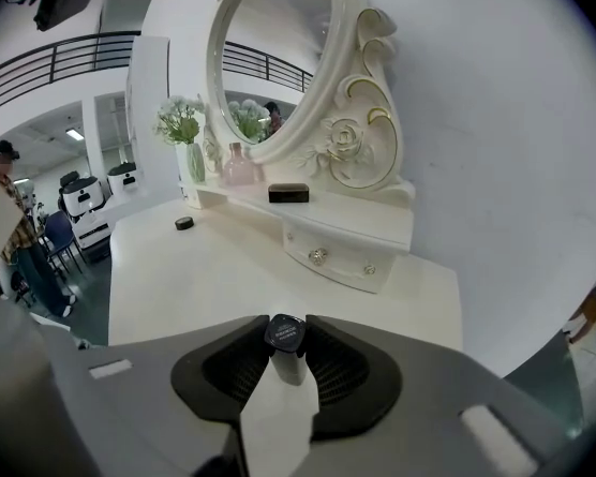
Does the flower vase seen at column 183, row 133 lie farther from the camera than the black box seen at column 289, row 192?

Yes.

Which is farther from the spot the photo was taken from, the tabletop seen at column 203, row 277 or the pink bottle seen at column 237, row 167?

The pink bottle.

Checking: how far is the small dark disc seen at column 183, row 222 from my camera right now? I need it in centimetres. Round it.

37 centimetres.

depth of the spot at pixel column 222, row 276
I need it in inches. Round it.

9 inches.

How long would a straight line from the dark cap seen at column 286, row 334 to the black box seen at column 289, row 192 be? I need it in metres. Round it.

0.20 metres.

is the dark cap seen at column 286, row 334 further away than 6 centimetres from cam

Yes.

